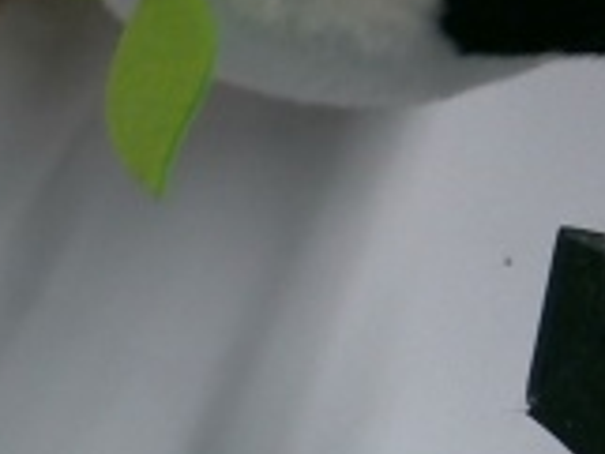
- Checking: how far is point (182,388) from my camera right now? Roughly is fine.
- 19 cm
- Checking: how far is point (449,452) from my camera right now? Roughly is fine.
- 20 cm
- Checking: how far is point (456,1) from my camera right now? Roughly is fine.
- 11 cm
- Checking: how far is point (430,309) from my camera right now? Roughly is fine.
- 22 cm
